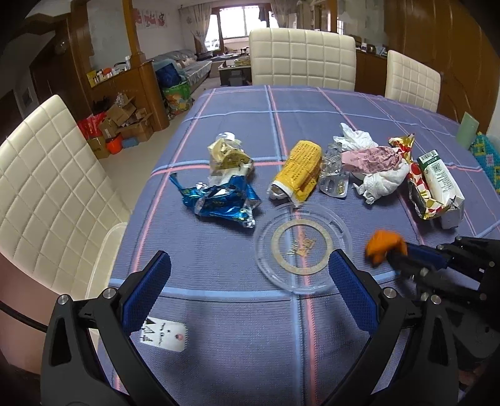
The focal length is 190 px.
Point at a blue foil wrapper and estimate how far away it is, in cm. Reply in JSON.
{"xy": [233, 200], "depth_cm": 18.1}
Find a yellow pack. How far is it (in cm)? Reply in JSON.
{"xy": [296, 181], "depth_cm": 19.1}
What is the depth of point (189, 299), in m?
0.14
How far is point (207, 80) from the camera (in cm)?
348.5
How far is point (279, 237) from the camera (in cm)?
17.4
